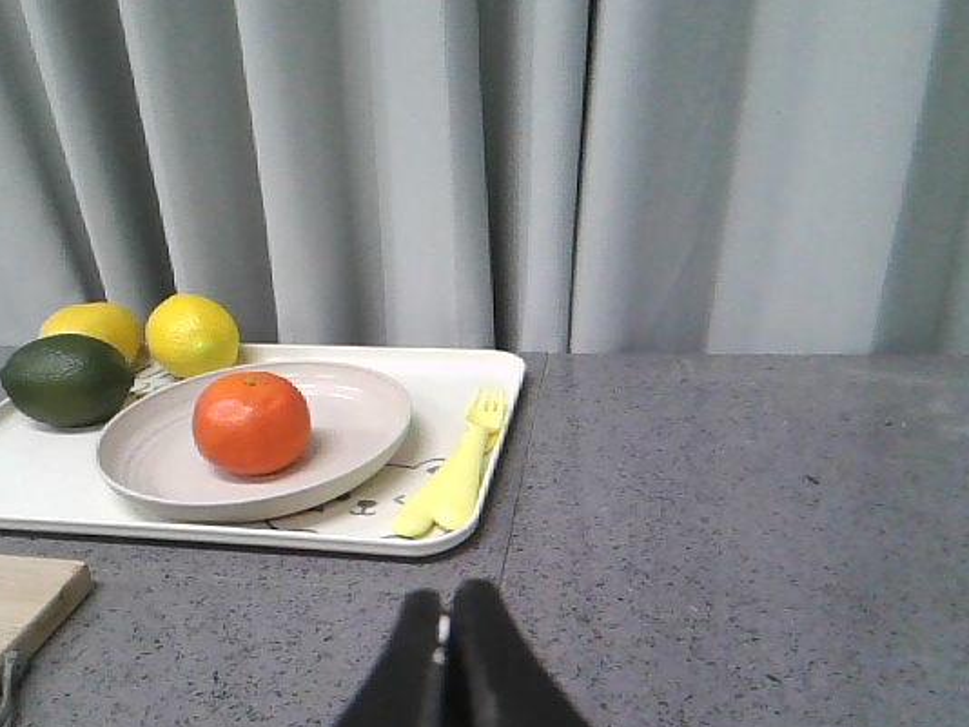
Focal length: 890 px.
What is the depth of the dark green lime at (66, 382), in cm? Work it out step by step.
Actual size ~ 6.4 cm
Edge pixels: (66, 334), (66, 426)
Size in the image = 426 - 334 = 92 px
Distance from the camera = focal length * actual size / size in the image = 890 * 6.4 / 92 = 61.9 cm
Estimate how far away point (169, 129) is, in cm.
71.5
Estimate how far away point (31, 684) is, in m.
0.407
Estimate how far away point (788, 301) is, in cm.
68.1
